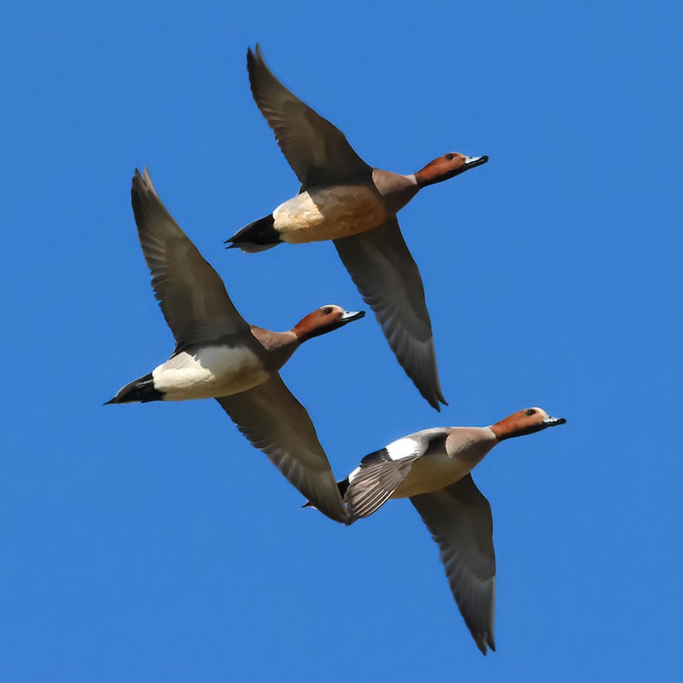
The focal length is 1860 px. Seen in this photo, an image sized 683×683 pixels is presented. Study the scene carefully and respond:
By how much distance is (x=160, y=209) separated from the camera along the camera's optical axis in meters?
14.9

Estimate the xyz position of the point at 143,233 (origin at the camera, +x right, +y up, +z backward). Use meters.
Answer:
(-1.60, 0.87, -15.03)

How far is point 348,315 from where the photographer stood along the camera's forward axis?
1611 centimetres

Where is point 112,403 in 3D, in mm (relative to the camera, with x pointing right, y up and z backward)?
(-1886, -507, -15297)

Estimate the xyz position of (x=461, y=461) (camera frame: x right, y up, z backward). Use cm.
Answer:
(106, -106, -1638)

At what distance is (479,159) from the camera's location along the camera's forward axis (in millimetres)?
17562

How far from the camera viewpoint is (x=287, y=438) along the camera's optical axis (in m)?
16.2

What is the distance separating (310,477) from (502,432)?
6.26ft

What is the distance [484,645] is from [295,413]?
286 centimetres

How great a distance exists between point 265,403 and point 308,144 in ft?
7.86

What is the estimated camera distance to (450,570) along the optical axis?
16922 millimetres

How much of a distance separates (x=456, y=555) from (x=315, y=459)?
5.77ft

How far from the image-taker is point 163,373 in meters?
15.3

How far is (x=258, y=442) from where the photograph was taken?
16109 mm

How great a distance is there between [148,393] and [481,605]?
12.5 feet

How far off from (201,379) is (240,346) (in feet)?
1.40

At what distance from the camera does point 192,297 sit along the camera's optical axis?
50.2 feet

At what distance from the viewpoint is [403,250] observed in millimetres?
17688
